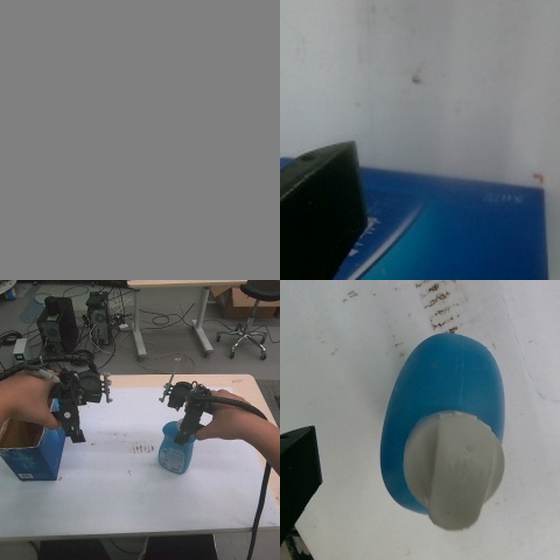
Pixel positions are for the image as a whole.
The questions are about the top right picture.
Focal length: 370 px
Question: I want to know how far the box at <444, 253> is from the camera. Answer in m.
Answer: 0.229

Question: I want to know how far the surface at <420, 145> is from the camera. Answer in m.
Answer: 0.340

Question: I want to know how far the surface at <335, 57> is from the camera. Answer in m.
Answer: 0.338

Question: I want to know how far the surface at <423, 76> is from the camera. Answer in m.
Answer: 0.321

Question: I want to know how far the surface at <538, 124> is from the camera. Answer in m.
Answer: 0.303

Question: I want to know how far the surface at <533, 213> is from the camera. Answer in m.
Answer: 0.274

